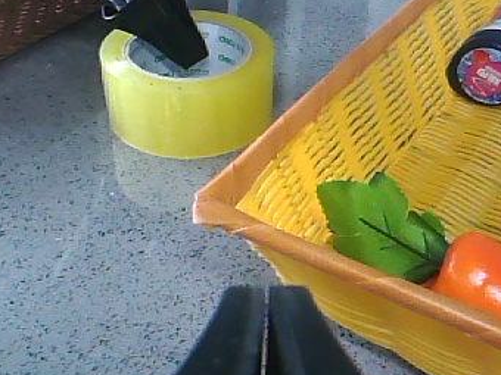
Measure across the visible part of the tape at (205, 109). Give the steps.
Actual size: about 10.6 cm
Edges: (103, 85), (271, 85)
Apparent size = 271 - 103 = 168 px
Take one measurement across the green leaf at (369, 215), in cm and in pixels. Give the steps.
Actual size: about 6.4 cm
Edges: (317, 194), (445, 248)
Apparent size = sqrt((445 - 317)^2 + (248 - 194)^2) = 139 px
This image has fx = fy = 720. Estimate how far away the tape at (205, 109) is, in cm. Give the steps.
Distance = focal length * actual size / apparent size = 720 * 10.6 / 168 = 45.4 cm
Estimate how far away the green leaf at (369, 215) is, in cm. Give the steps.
Distance = focal length * actual size / apparent size = 720 * 6.4 / 139 = 33.2 cm
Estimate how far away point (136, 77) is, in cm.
43.6
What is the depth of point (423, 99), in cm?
46.4
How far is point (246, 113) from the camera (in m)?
0.457
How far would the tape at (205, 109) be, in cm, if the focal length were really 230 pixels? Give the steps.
Distance = focal length * actual size / apparent size = 230 * 10.6 / 168 = 14.5 cm
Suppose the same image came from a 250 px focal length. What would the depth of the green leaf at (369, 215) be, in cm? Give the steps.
Distance = focal length * actual size / apparent size = 250 * 6.4 / 139 = 11.5 cm
